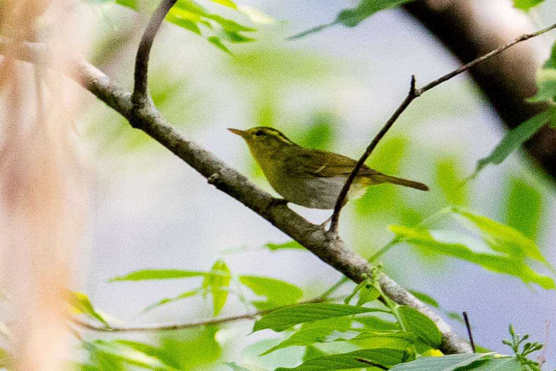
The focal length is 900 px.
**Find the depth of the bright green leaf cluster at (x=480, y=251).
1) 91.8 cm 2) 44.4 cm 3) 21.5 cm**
2) 44.4 cm

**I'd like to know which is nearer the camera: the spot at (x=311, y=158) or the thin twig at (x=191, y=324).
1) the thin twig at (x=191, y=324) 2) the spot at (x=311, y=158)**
1) the thin twig at (x=191, y=324)

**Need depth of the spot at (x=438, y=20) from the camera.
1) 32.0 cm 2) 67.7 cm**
2) 67.7 cm

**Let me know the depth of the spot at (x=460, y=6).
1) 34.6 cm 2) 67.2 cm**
2) 67.2 cm

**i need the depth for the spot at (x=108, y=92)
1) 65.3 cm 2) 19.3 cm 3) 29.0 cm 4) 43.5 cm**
4) 43.5 cm

